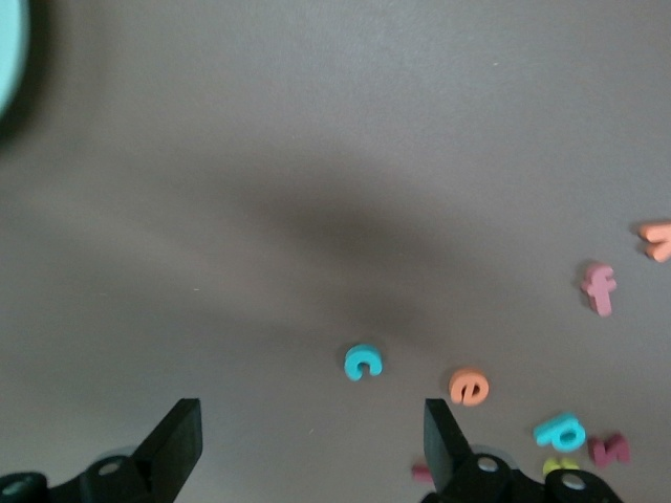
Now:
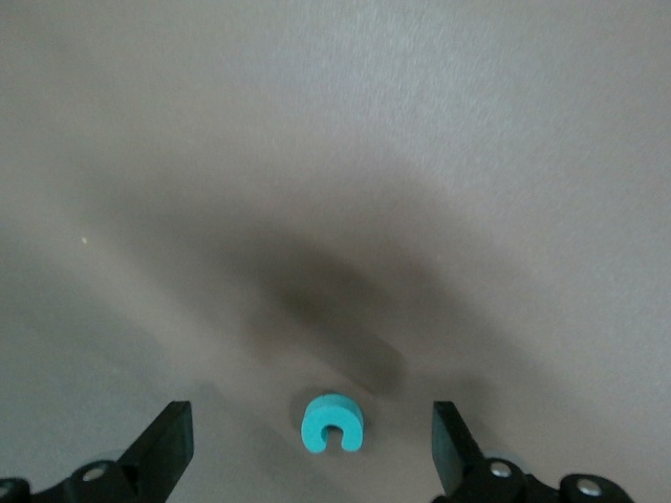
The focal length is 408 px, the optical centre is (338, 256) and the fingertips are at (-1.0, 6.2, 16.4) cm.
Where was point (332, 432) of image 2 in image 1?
[364, 366]
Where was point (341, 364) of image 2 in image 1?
[362, 316]
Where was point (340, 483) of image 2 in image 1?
[374, 395]
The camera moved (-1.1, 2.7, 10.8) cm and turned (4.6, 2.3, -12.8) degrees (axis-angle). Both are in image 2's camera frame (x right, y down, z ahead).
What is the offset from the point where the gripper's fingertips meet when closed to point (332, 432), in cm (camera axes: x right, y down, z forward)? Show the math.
Same point in image 1: (364, 366)
Lens distortion: small
Without the rotation = (364, 366) rotated by (-4.6, -2.3, 12.8) degrees = (319, 403)
Disparity in y = 403 − 432 = -29 px
Pixels from centre = 403 − 256 = 147 px
Depth = (focal length × move down − pixels from centre × move ahead) / disparity = (408 × 2.7 − 147 × 10.8) / (-29) = (1101.6 − 1587.6) / (-29) = -486 / (-29) = 16.8 cm
Right of the camera = (x − centre x) × depth / focal length = (332 − 338) × 16.8 / 408 = -0.2 cm
Down from the camera = (y − centre y) × depth / focal length = (432 − 256) × 16.8 / 408 = 7.2 cm
From the fingertips = (right, down, depth) − fingertips = (-0.2, 7.2, 16.8) − (-1.0, 6.2, 16.4) = (0.8, 1.0, 0.4) cm
If I closed now, would that point be between the fingertips? maybe
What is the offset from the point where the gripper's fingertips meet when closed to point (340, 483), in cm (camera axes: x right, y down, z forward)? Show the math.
Same point in image 1: (374, 395)
Lens distortion: small
Without the rotation = (374, 395) rotated by (-4.6, -2.3, 12.8) degrees = (322, 435)
Disparity in y = 435 − 483 = -48 px
Pixels from centre = 435 − 256 = 179 px
Depth = (focal length × move down − pixels from centre × move ahead) / disparity = (408 × 2.7 − 179 × 10.8) / (-48) = (1101.6 − 1933.2) / (-48) = -831.6 / (-48) = 17.3 cm
Right of the camera ≈ 0.1 cm
Down from the camera ≈ 9.8 cm
From the fingertips = (right, down, depth) − fingertips = (0.1, 9.8, 17.3) − (-1.0, 6.2, 16.4) = (1.1, 3.6, 0.9) cm
If I closed now, would that point be between the fingertips? no
